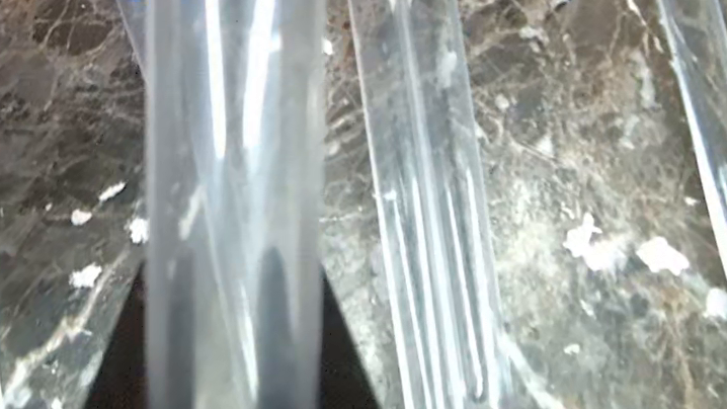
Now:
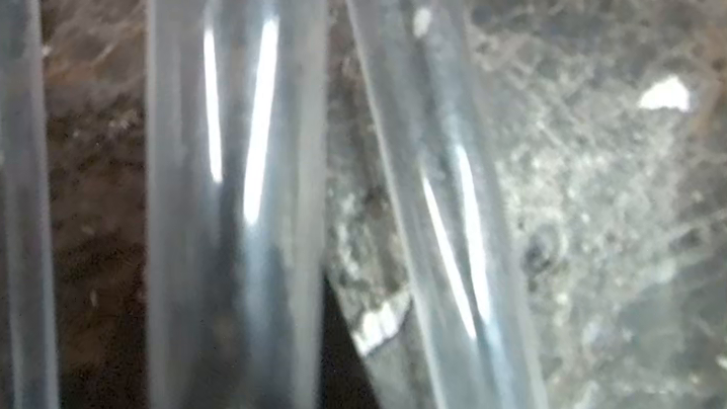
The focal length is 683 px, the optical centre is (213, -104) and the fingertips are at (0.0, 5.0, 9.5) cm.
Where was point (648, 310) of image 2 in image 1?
[326, 171]
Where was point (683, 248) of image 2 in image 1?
[342, 132]
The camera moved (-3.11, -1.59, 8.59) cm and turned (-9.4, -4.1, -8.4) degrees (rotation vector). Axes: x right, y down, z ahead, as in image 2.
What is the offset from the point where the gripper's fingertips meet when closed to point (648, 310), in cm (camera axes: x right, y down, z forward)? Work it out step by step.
Match in image 1: (326, 171)
Lens distortion: small
Corrected for the turn = (326, 171) rotated by (9.4, 4.1, 8.4) degrees = (338, 67)
Disparity in x = 338 - 648 = -310 px
Pixels from centre = 338 - 213 = 125 px
Depth = (focal length * move right - pixels from centre * move ahead) / disparity = (683 * (-3.11) - 125 * 8.59) / (-310) = (-2124.13 - 1073.75) / (-310) = -3197.88 / (-310) = 10.3 cm
Right of the camera: about 6.6 cm
Down from the camera: about 5.9 cm
Offset = (right, down, depth) - fingertips = (6.6, 5.9, 10.3) - (0.0, 5.0, 9.5) = (6.6, 0.9, 0.8) cm
Would closing now pinch that exact spot? no
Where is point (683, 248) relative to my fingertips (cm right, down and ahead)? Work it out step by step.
Match in image 1: (342, 132)
Lens distortion: small
Corrected for the turn = (342, 132) rotated by (9.4, 4.1, 8.4) degrees = (359, 34)
Disparity in x = 359 - 683 = -324 px
Pixels from centre = 359 - 213 = 146 px
Depth = (focal length * move right - pixels from centre * move ahead) / disparity = (683 * (-3.11) - 146 * 8.59) / (-324) = (-2124.13 - 1254.14) / (-324) = -3378.27 / (-324) = 10.4 cm
Right of the camera: about 7.2 cm
Down from the camera: about 5.1 cm
Offset = (right, down, depth) - fingertips = (7.2, 5.1, 10.4) - (0.0, 5.0, 9.5) = (7.2, 0.1, 0.9) cm
Would closing now pinch that exact spot? no
